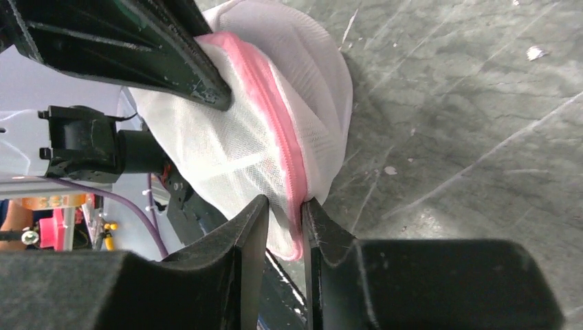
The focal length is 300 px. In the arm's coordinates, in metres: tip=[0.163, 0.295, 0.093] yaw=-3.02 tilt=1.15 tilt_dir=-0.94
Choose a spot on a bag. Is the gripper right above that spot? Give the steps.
Bag: pixel (264, 148)
Going straight down, the gripper lands at: (375, 195)
Error right in the picture ≈ 0.006 m (as if seen from straight overhead; perspective puts the point's pixel left of the landing spot)
Error up in the picture ≈ 0.024 m
Picture right, in the arm's axes = (cos(yaw), sin(yaw)) = (cos(-3.02), sin(-3.02)) = (-0.993, -0.121)
Picture up, in the arm's axes = (-sin(yaw), cos(yaw)) = (0.121, -0.993)
Move = error right × picture right + error up × picture up = 0.006 × (-0.993, -0.121) + 0.024 × (0.121, -0.993) = (-0.003, -0.025) m
Target = tip + move = (0.163, 0.295) + (-0.003, -0.025) = (0.160, 0.270) m
Length of the move = √((-0.003)² + (-0.025)²) = 0.025 m
Lined up (within 0.02 m)? 0.025 ≥ 0.02, so no
